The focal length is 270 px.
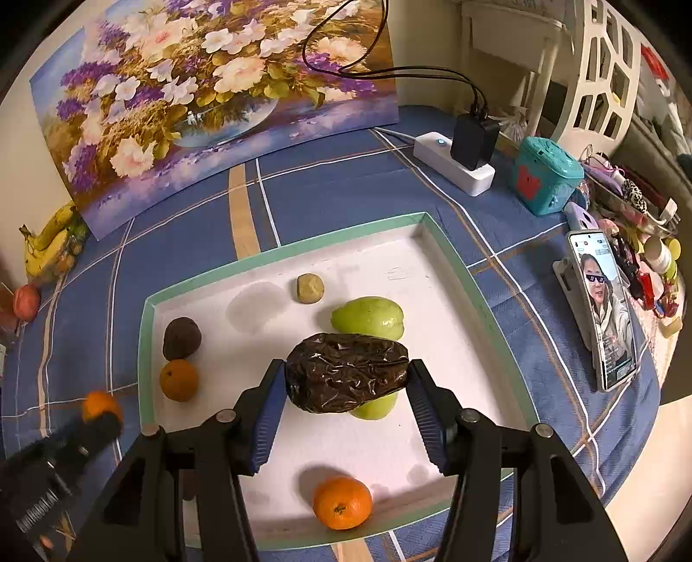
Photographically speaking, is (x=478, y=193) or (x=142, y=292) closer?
(x=142, y=292)

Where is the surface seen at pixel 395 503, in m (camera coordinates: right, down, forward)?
(0.036, 0.147, 0.143)

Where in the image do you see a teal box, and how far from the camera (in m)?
(545,177), 0.222 m

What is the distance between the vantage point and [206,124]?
0.285 meters

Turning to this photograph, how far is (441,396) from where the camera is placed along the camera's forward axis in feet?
0.278

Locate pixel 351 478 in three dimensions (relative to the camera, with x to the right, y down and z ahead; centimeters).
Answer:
(0.4, 11.8, 14.3)

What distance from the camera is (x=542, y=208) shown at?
252mm

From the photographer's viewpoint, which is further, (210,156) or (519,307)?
(210,156)

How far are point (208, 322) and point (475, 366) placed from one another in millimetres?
235

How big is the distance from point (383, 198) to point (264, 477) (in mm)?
294

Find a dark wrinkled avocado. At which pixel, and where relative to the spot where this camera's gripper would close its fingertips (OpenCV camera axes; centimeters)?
(347, 372), offset (0.0, -0.7, -2.8)

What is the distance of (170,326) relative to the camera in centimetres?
19.2

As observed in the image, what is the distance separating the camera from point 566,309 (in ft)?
0.666

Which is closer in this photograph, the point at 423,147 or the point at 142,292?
the point at 142,292

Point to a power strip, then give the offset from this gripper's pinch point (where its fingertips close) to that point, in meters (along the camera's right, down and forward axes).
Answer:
(454, 167), offset (0.135, -0.197, 0.152)

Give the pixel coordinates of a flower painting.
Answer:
[208,87]

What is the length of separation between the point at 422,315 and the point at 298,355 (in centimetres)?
13.3

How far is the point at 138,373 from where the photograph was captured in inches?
6.73

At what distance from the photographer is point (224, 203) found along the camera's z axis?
0.300 m

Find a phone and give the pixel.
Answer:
(603, 303)

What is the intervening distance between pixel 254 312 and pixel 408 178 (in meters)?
0.240

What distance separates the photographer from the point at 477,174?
0.268 metres
